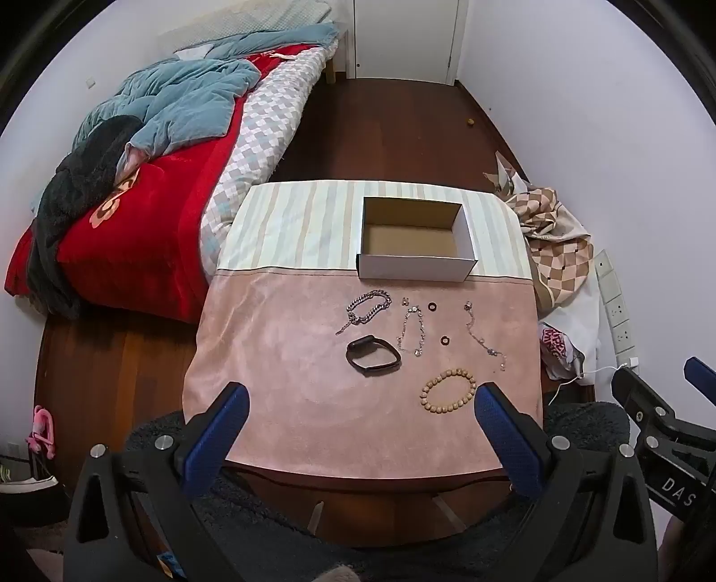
> Tell which is farther away: the point at column 540, row 278 or the point at column 460, row 372.
The point at column 540, row 278
> What's the camera depth reading for the point at column 566, row 144? (Unit: mm)
735 mm
> Can you tell if the point at column 273, row 272 is closer to the camera than the point at column 265, row 177? Answer yes or no.
Yes
